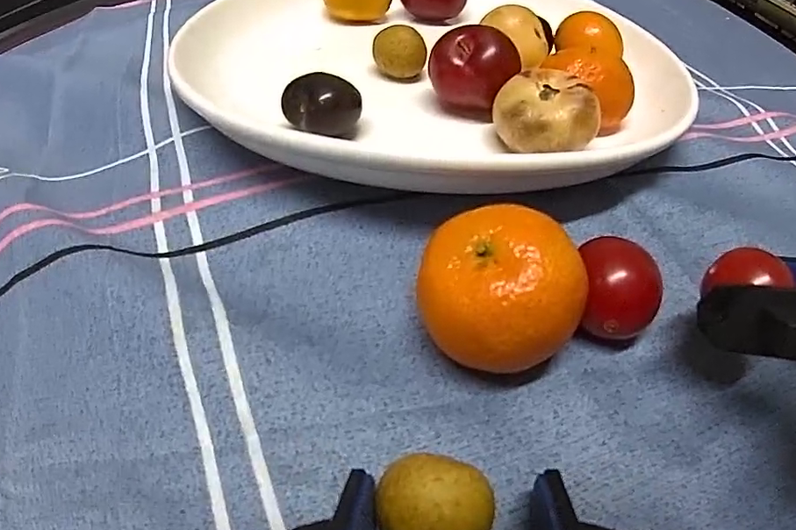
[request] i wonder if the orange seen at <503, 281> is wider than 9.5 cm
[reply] No
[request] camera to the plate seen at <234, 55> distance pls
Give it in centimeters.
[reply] 22.9 cm
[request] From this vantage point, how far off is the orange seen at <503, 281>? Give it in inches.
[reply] 5.0 in
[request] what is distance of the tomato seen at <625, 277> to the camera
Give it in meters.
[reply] 0.147 m
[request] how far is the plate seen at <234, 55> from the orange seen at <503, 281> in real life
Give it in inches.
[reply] 8.1 in
